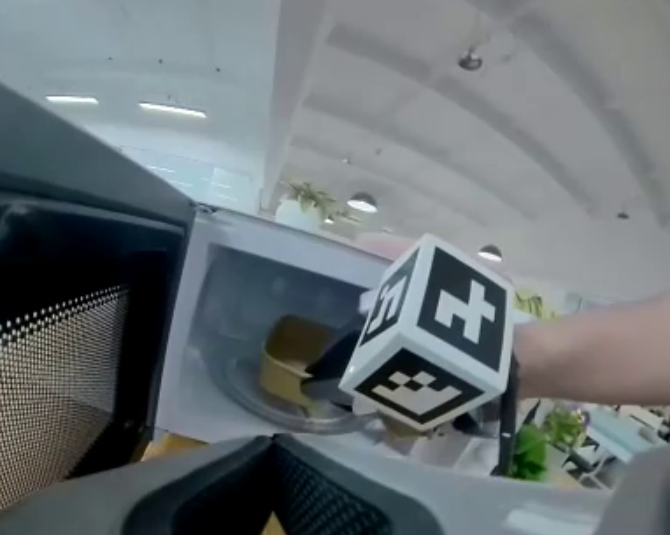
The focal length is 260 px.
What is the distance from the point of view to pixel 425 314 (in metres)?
0.118

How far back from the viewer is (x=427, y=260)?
0.445ft

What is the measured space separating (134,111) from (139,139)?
23.02 inches

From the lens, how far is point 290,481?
79 millimetres

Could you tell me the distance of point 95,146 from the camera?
5.6 centimetres

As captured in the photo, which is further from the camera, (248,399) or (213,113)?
(213,113)

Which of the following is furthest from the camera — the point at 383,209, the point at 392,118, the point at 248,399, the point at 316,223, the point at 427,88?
the point at 383,209

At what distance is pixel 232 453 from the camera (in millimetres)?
73

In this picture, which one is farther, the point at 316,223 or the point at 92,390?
the point at 316,223

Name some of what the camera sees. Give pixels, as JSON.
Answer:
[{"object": "glass turntable", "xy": [258, 400]}]

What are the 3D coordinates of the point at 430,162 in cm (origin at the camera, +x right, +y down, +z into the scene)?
(165.6, -179.7, 451.4)

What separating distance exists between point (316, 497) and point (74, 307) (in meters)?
0.121

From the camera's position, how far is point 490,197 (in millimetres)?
4858

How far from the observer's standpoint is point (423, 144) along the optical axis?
421.5 centimetres

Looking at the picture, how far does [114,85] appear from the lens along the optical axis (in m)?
3.077

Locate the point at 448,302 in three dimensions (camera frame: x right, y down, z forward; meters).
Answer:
(0.054, 0.015, 0.125)

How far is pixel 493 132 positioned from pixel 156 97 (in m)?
5.201

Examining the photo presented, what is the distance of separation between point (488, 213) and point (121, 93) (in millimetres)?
7055
